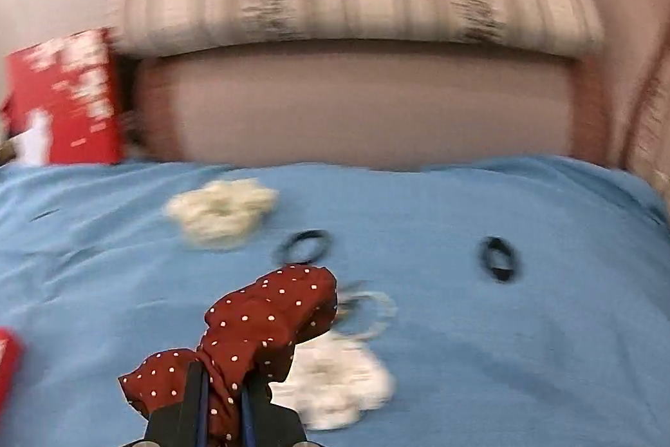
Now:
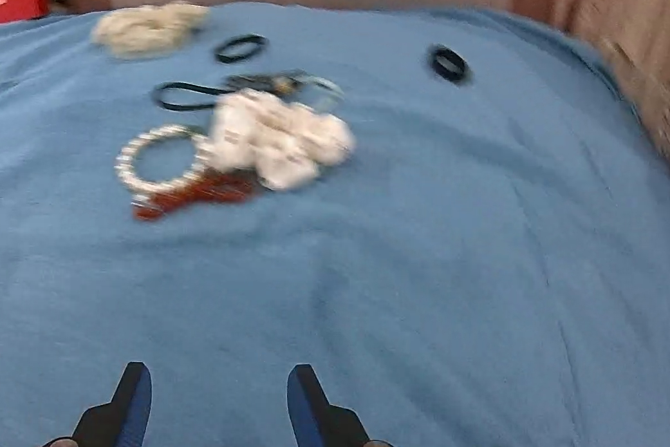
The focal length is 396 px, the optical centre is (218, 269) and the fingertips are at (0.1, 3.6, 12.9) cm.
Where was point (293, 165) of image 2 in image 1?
[335, 415]
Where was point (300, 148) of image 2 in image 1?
[343, 399]
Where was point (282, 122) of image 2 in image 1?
[330, 368]
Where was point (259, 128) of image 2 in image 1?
[307, 379]
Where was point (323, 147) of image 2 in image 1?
[363, 398]
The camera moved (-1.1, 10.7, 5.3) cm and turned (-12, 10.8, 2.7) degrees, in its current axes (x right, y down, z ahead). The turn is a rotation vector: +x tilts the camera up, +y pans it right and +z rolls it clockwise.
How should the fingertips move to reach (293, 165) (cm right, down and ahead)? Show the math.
In image 1: (335, 415)
Lens distortion: too large to triangulate
Depth by eye ≈ 23.4 cm
Right of the camera ≈ 4.6 cm
Down from the camera ≈ -6.3 cm
Offset = (right, down, depth) − fingertips = (4.6, -6.3, 23.4) − (0.1, 3.6, 12.9) = (4.5, -9.9, 10.5) cm
Is that point where the fingertips would close? no
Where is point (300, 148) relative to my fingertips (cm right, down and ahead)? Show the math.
In image 1: (343, 399)
Lens distortion: too large to triangulate
Depth by eye ≈ 23.4 cm
Right of the camera ≈ 5.1 cm
Down from the camera ≈ -7.5 cm
Offset = (right, down, depth) − fingertips = (5.1, -7.5, 23.4) − (0.1, 3.6, 12.9) = (5.0, -11.1, 10.5) cm
Is that point where the fingertips would close? no
